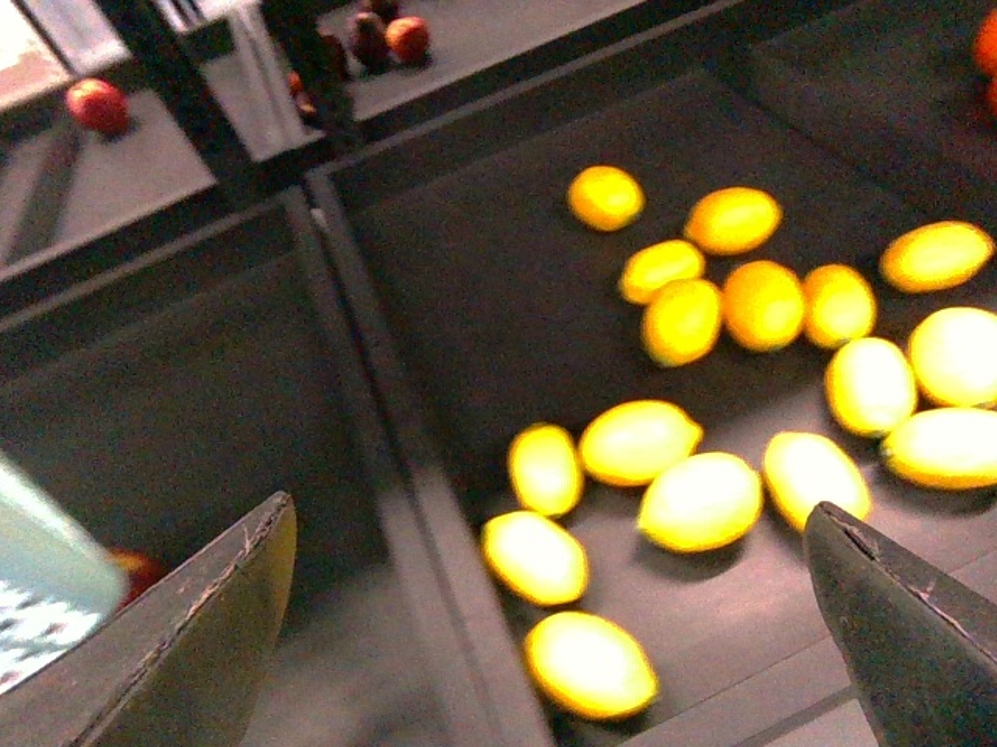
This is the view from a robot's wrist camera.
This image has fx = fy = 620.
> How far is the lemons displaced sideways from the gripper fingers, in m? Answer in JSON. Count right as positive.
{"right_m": 0.13}
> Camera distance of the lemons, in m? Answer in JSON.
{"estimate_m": 0.42}
